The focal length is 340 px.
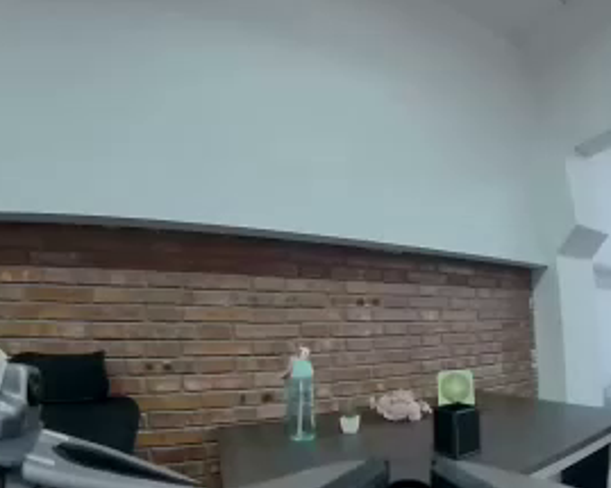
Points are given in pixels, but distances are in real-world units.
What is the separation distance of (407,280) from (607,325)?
1806 mm

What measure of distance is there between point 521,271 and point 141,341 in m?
1.904

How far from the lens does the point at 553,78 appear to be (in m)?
1.790

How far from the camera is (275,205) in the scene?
1272 mm

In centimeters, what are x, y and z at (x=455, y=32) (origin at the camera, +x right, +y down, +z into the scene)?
(82.6, -134.2, 185.1)

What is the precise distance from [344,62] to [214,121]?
0.659 meters

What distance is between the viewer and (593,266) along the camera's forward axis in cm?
182.2

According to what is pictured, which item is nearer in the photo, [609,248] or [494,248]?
[494,248]

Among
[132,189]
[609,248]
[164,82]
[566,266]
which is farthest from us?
[609,248]

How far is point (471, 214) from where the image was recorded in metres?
1.523

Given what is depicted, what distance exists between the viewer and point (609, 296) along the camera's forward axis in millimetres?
1910

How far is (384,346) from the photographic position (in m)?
1.384

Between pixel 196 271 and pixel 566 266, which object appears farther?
pixel 566 266

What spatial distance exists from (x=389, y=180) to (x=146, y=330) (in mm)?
1088

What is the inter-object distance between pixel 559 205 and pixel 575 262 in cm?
37.9

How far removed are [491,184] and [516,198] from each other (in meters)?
0.205

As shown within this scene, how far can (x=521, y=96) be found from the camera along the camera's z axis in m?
1.911

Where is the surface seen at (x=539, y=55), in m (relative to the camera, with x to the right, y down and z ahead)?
(1.504, -1.399, 1.907)

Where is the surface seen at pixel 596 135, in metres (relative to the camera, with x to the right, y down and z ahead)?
(1.572, -0.700, 1.468)

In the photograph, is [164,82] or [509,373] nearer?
[164,82]

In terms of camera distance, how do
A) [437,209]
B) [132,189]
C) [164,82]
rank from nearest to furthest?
[132,189] < [164,82] < [437,209]

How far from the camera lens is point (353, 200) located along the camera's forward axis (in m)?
1.359

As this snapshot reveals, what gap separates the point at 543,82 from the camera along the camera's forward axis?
1.860 m
